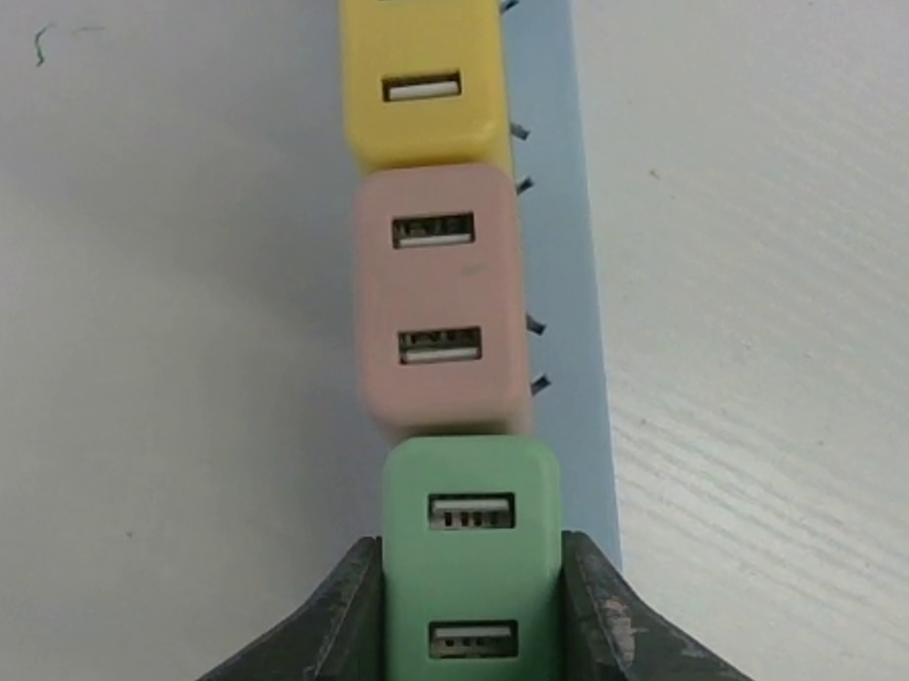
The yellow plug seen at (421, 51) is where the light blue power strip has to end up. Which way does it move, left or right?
Left

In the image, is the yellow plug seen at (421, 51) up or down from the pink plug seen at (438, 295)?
Up

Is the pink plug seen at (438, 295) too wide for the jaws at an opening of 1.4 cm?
Yes

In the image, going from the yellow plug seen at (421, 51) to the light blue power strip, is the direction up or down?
Down

